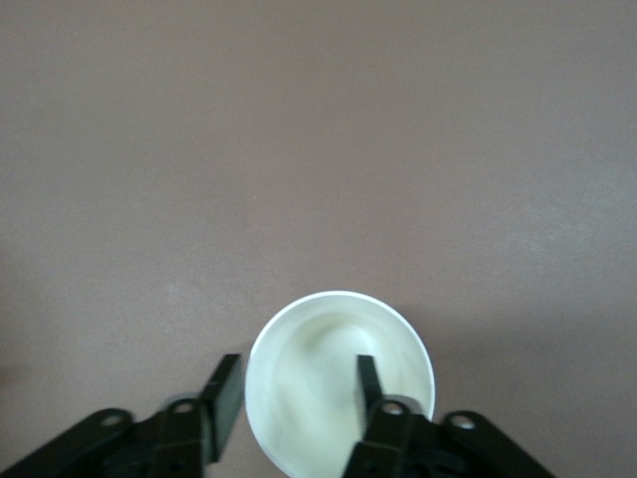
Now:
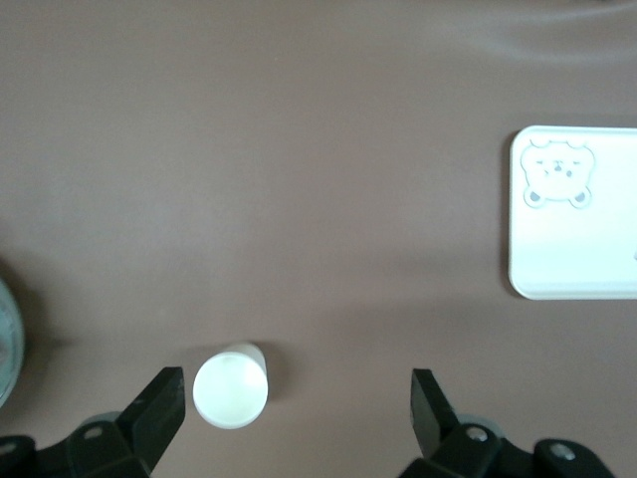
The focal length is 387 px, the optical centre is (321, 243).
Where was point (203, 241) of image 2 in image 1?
[236, 153]
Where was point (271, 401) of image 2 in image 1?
hidden
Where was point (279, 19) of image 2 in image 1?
out of view
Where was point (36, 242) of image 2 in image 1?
out of view
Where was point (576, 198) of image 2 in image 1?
out of view
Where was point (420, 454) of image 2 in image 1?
on the gripper
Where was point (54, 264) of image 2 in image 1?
out of view
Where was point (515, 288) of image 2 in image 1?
out of view
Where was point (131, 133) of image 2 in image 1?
[109, 21]
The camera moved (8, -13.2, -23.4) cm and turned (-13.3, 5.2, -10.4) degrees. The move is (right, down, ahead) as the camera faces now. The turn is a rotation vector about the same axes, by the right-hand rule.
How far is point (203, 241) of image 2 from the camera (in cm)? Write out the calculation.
Same point in image 1: (236, 153)
Lens distortion: small
With the camera's turn undone = (236, 153) rotated by (13.3, -5.2, 10.4) degrees = (217, 28)
Parallax in y = 28 − 241 = -213 px
Pixels from centre = 28 − 243 = -215 px
Depth = (focal length × move down − pixels from centre × move ahead) / parallax = (387 × (-13.2) − (-215) × (-23.4)) / (-213) = (-5108.4 − 5031) / (-213) = -10139.4 / (-213) = 47.6 cm
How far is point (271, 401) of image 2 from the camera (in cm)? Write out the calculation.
Same point in image 1: hidden, so can't triangulate
Depth by eye ≈ 48.4 cm
